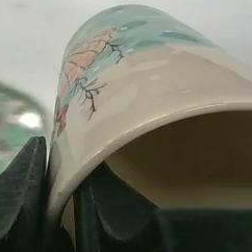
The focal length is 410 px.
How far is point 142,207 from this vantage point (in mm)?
86

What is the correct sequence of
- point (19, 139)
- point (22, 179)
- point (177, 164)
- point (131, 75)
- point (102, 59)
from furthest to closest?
point (19, 139) > point (177, 164) > point (102, 59) > point (131, 75) > point (22, 179)

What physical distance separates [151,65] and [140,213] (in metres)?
0.057

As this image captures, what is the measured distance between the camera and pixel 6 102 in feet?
1.664

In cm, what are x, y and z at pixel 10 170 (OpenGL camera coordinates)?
(-3.0, -1.2, -10.5)

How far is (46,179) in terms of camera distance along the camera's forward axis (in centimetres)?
11.4

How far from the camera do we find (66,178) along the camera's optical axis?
0.326ft

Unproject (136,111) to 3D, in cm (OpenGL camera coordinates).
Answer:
(0.2, 0.3, -9.9)

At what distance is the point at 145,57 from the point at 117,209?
6.4cm

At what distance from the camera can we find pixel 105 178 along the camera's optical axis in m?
0.103

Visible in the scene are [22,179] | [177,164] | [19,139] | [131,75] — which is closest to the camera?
[22,179]

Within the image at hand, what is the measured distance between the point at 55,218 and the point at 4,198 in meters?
0.021

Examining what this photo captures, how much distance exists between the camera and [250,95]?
0.316 feet

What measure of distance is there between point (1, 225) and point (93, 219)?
0.055ft

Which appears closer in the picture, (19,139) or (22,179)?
(22,179)

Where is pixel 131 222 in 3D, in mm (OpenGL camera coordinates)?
(1, -17, -77)

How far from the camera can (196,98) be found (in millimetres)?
97

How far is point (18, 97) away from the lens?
0.506 metres

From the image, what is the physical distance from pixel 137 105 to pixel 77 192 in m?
0.026

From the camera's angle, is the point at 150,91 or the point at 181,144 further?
the point at 181,144

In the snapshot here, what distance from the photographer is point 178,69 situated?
0.119 metres

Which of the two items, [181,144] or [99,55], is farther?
[181,144]

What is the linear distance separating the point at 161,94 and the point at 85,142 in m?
0.022
